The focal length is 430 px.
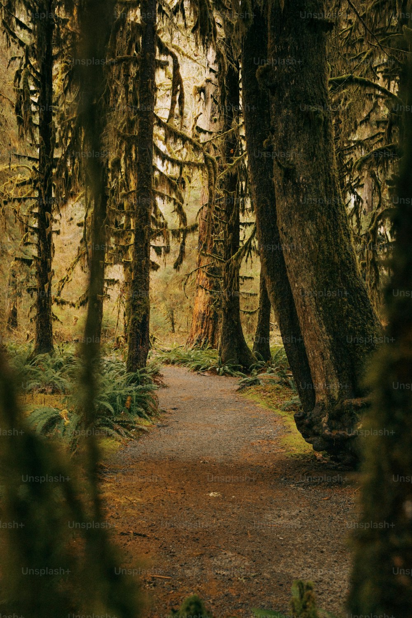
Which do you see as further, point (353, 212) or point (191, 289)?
point (191, 289)

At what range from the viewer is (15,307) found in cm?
1195

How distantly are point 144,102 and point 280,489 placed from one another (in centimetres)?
723

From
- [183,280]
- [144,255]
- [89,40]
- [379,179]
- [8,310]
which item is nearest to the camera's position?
[89,40]

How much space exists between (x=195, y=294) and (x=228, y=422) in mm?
9192

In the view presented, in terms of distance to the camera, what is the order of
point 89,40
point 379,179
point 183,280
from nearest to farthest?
point 89,40 < point 379,179 < point 183,280

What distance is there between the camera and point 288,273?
5016 mm

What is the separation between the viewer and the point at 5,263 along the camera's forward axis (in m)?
14.1

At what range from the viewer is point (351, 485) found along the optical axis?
181 inches

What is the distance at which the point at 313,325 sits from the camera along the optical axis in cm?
474

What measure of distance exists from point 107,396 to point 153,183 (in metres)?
6.52

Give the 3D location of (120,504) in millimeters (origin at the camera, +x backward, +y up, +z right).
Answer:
(-3973, -1809, -795)

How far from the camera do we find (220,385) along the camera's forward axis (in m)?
11.1

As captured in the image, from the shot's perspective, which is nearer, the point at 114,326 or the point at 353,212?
the point at 353,212

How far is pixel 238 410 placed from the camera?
8.52 m

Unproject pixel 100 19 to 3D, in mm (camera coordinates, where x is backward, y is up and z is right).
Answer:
(-541, 365, -133)

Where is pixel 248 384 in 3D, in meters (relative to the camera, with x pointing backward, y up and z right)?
(-10.59, -1.86, 1.05)

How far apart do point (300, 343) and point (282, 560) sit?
2633mm

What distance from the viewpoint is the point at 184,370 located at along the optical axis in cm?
1353

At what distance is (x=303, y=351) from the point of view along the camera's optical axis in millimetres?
5176

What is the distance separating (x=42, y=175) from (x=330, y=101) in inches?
295

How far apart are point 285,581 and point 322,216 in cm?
353

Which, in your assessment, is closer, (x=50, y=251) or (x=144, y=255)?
(x=144, y=255)
